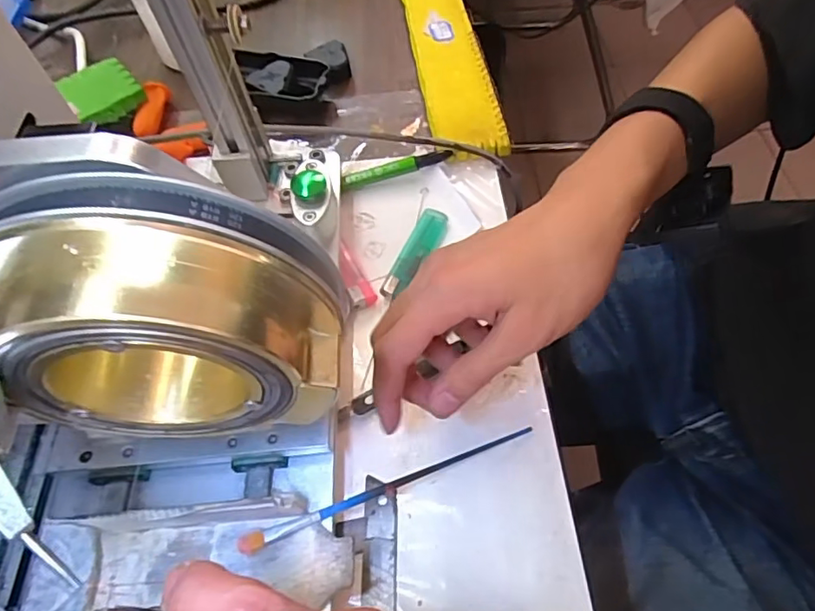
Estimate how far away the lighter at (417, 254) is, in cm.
39.3
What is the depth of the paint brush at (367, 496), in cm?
29.9
